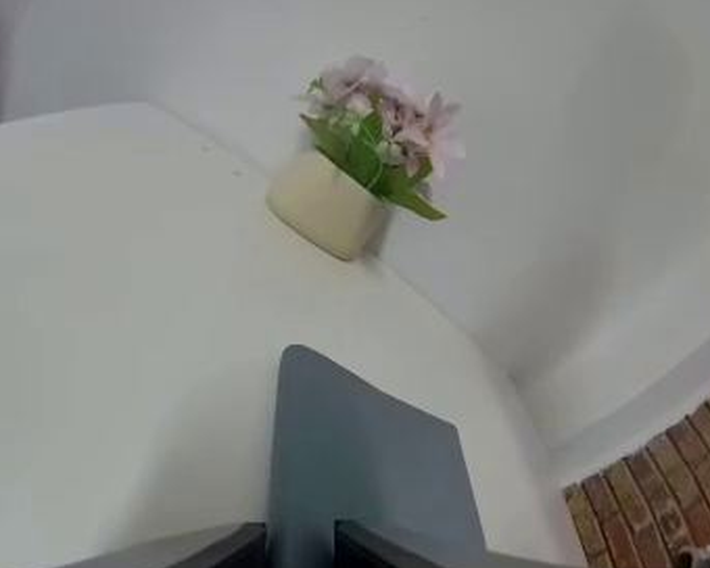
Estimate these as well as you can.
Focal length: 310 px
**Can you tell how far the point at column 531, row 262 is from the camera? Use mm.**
I'd say 538 millimeters.

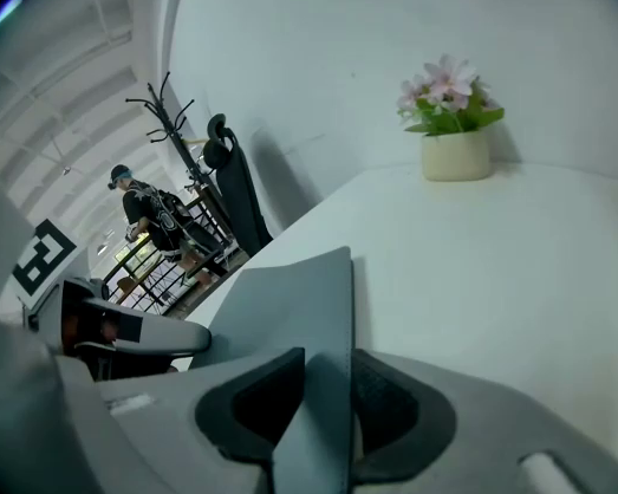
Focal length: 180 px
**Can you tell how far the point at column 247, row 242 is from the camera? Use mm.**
I'd say 891 millimeters.

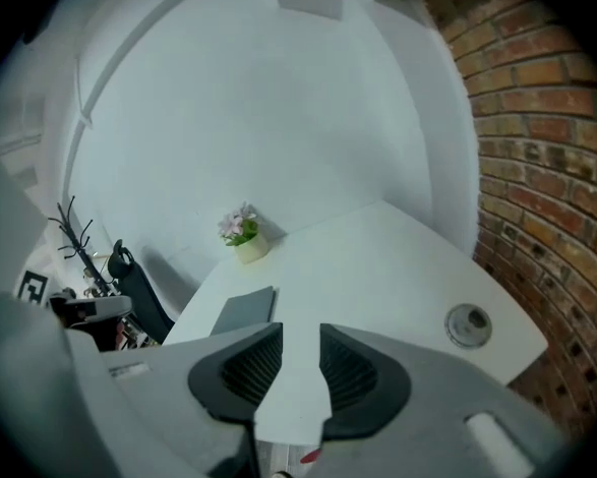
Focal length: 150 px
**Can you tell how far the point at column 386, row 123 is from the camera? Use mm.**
I'd say 424 millimeters.

